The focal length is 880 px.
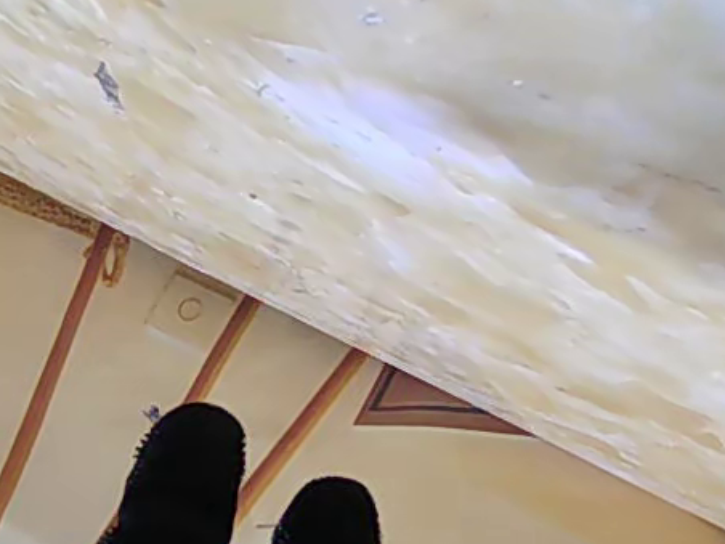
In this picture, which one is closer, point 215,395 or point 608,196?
point 608,196

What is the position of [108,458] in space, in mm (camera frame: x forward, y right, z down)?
(491, -149, 109)

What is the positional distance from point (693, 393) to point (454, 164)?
0.122m

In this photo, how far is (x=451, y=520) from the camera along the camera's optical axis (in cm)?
46.1

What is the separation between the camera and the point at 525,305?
276mm

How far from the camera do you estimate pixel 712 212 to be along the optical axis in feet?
0.570

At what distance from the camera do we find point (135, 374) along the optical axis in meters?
0.508

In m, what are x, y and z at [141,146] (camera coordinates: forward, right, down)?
(0.316, -0.081, -0.045)

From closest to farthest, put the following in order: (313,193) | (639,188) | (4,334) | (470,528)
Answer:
1. (639,188)
2. (313,193)
3. (470,528)
4. (4,334)

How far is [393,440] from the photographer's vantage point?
1.562 feet

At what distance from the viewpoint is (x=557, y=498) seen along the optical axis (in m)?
0.461

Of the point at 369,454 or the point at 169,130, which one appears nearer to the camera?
the point at 169,130

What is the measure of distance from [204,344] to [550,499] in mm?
210

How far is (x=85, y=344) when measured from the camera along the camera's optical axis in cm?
51.6

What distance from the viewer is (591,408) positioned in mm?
350

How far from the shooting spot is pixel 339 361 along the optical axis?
0.491 metres

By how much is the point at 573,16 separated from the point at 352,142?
0.089 metres

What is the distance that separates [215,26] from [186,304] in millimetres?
336

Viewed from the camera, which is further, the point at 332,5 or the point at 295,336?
the point at 295,336

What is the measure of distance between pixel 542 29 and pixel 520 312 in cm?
14.9

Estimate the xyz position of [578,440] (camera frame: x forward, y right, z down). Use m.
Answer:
(0.421, 0.099, 0.079)

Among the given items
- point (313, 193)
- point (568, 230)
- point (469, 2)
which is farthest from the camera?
point (313, 193)

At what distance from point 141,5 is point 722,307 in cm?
15.0
